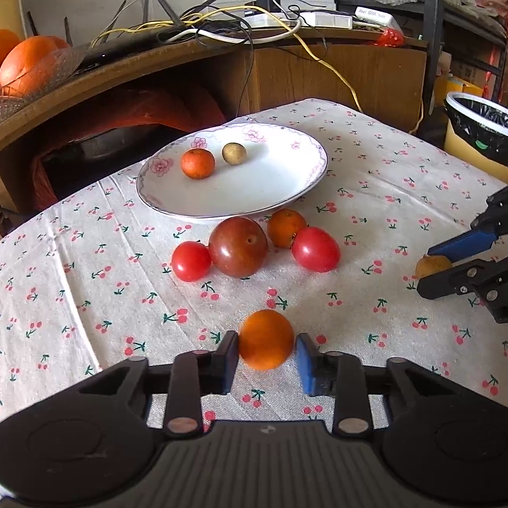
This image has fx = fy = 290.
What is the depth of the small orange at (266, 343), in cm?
14.7
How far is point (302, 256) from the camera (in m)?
0.20
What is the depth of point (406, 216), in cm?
23.9
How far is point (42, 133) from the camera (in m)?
0.33
